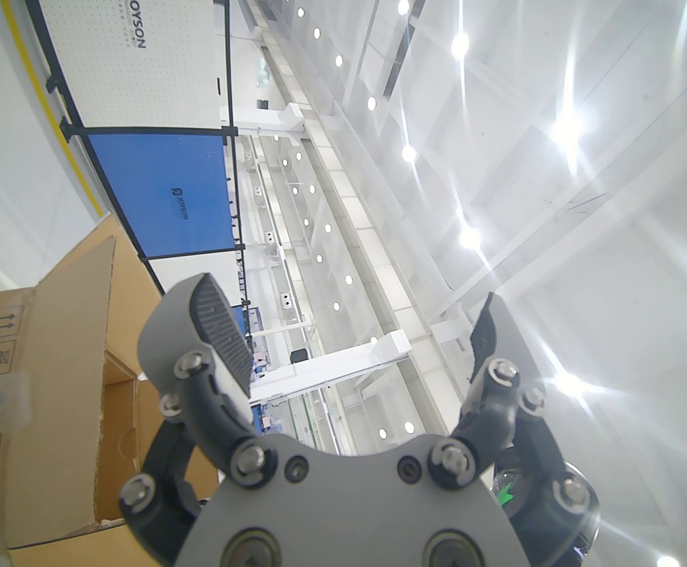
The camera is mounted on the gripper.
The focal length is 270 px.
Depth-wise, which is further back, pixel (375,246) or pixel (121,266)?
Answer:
pixel (375,246)
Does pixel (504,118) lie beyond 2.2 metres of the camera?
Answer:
yes
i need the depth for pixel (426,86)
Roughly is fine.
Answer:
6.7 metres
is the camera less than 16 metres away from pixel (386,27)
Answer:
yes
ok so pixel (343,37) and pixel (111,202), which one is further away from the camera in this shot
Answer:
pixel (343,37)
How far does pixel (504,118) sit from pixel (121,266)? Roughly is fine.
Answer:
6.8 metres
